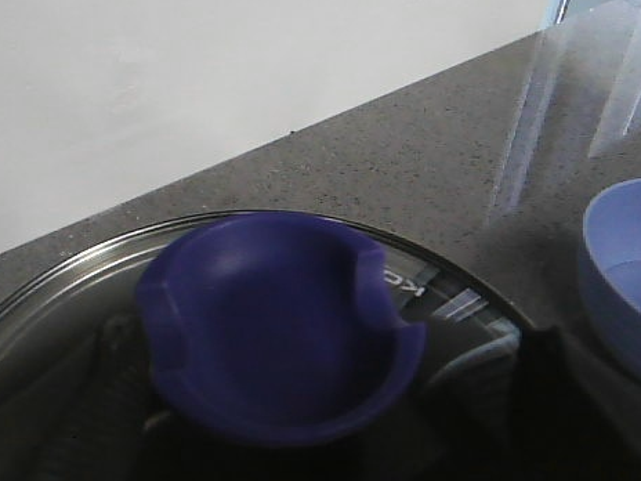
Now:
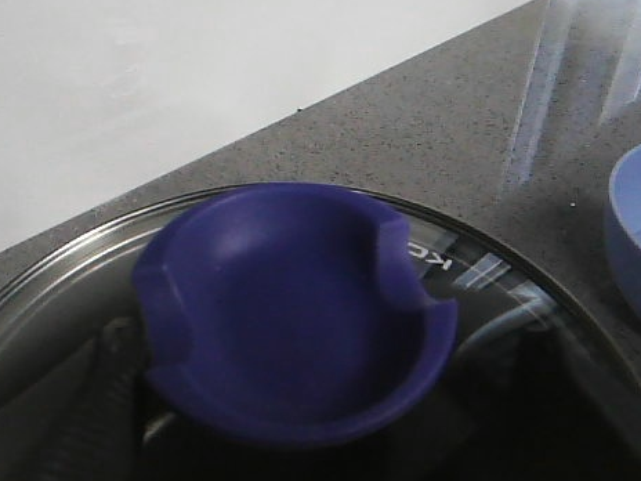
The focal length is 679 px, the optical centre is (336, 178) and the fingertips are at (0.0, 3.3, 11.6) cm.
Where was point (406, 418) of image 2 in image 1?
[376, 427]
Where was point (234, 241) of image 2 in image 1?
[227, 263]
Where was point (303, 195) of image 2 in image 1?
[291, 225]
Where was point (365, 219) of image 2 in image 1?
[345, 247]
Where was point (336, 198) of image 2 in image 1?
[320, 228]
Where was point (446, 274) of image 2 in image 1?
[425, 304]
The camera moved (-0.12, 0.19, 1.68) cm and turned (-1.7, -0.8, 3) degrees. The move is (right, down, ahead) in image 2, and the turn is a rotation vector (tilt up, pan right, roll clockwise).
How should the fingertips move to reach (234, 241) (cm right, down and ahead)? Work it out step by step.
Match in image 1: (227, 263)
Lens distortion: small
Corrected for the turn = (227, 263) rotated by (1.7, 0.8, -3) degrees = (241, 248)
Shift in x = 241 - 234 = 7 px, too small to triangulate
Depth ≈ 13.8 cm
Right of the camera = (x - centre x) · depth / focal length = (234 - 336) · 13.8 / 679 = -2.1 cm
Down from the camera = (y - centre y) · depth / focal length = (241 - 178) · 13.8 / 679 = 1.3 cm
Offset = (right, down, depth) - fingertips = (-2.1, 1.3, 13.8) - (0.0, 3.3, 11.6) = (-2.1, -2.0, 2.2) cm
If I closed now, would that point be between the fingertips? no
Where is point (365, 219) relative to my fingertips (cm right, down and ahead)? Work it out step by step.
Match in image 1: (345, 247)
Lens distortion: small
Corrected for the turn = (345, 247) rotated by (1.7, 0.8, -3) degrees = (358, 226)
Shift in x = 358 - 365 = -7 px, too small to triangulate
Depth ≈ 13.9 cm
Right of the camera = (x - centre x) · depth / focal length = (365 - 336) · 13.9 / 679 = 0.6 cm
Down from the camera = (y - centre y) · depth / focal length = (219 - 178) · 13.9 / 679 = 0.8 cm
Offset = (right, down, depth) - fingertips = (0.6, 0.8, 13.9) - (0.0, 3.3, 11.6) = (0.6, -2.5, 2.3) cm
If I closed now, would that point be between the fingertips? no
